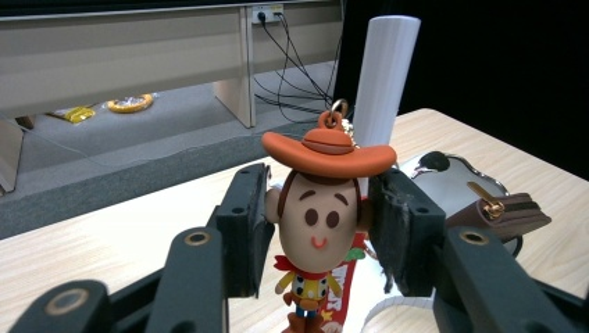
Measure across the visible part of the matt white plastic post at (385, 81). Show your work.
Actual size: about 1.8 cm
Edge pixels: (360, 77), (403, 84)
Size in the image = sqrt((403 - 360)^2 + (84 - 77)^2) = 44 px
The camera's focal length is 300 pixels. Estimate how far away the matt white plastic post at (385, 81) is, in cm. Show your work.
Depth = focal length * actual size / size in the image = 300 * 1.8 / 44 = 12.3 cm
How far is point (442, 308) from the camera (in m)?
0.069
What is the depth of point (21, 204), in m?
1.289
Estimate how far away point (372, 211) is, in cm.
9.6
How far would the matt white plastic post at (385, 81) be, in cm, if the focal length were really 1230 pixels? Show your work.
Depth = focal length * actual size / size in the image = 1230 * 1.8 / 44 = 50.3 cm
